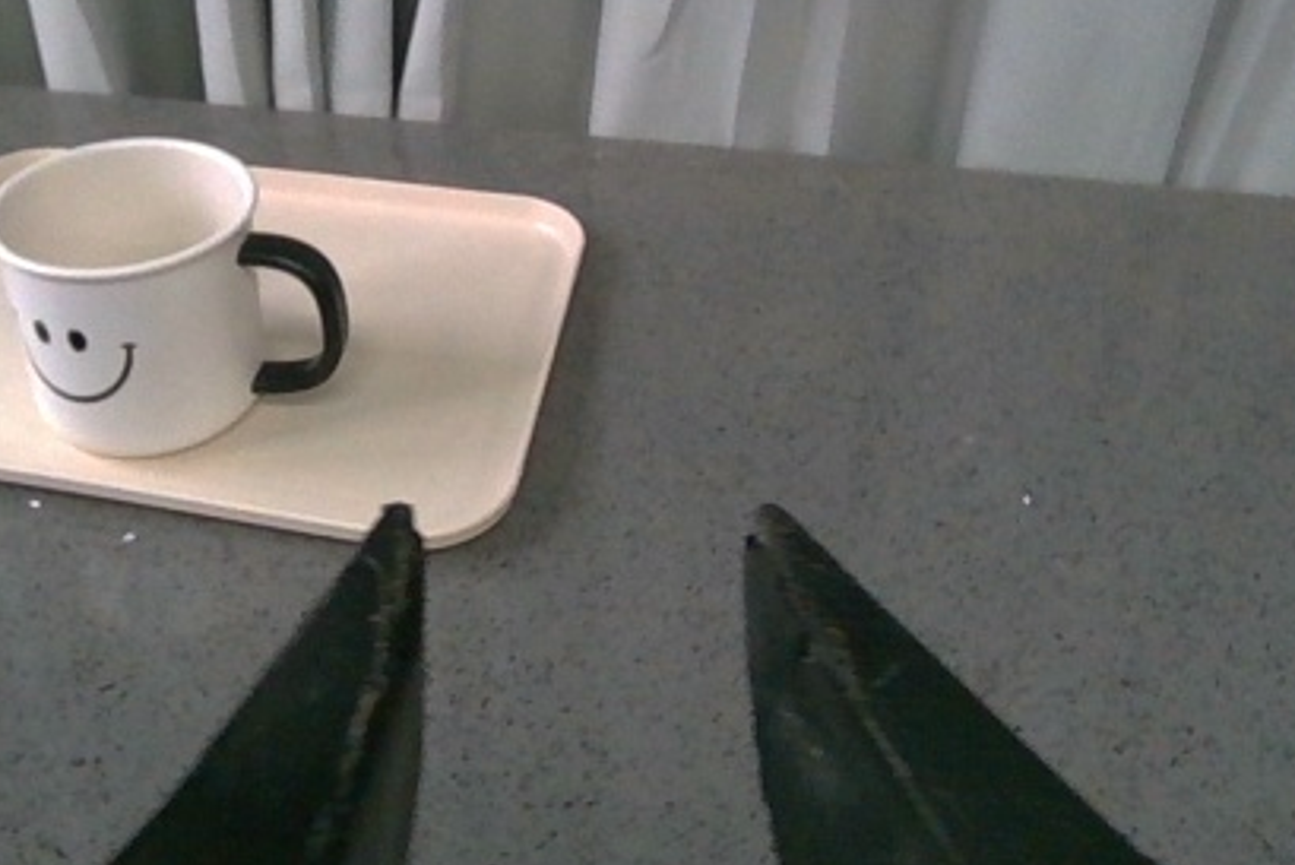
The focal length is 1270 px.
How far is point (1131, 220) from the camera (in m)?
0.608
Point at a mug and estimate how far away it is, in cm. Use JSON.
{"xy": [134, 369], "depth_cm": 43.3}
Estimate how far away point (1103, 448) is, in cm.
46.7
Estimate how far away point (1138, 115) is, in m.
0.605
